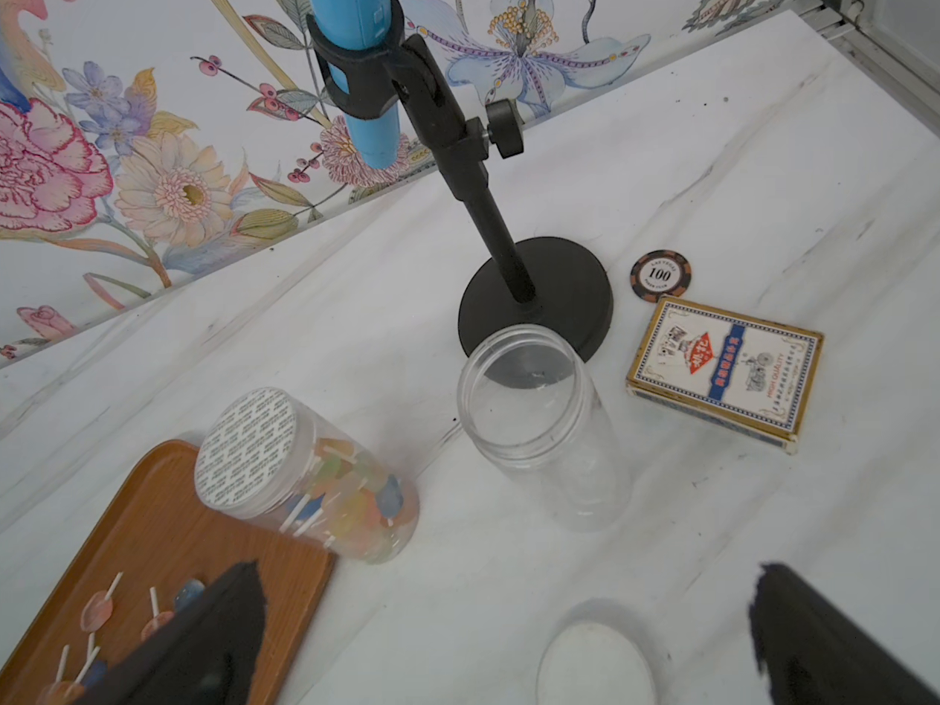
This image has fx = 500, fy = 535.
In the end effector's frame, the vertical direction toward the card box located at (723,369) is down.
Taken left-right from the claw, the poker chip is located 4.0 inches right.
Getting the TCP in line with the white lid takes 1.5 inches right and 5.9 inches down.
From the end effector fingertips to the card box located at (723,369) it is 8.3 inches.
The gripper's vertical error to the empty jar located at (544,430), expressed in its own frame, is 1.1 inches down.
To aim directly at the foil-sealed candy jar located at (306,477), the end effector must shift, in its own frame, down.
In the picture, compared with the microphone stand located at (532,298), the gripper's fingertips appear lower.
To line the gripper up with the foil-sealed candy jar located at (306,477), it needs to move 3.7 inches left.
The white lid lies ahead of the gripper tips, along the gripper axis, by 2.8 inches.
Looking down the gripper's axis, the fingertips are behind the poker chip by 9.9 inches.
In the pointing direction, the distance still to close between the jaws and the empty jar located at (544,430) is 3.3 inches.
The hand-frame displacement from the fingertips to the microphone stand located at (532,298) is 0.5 inches right, 2.1 inches down and 9.7 inches forward.
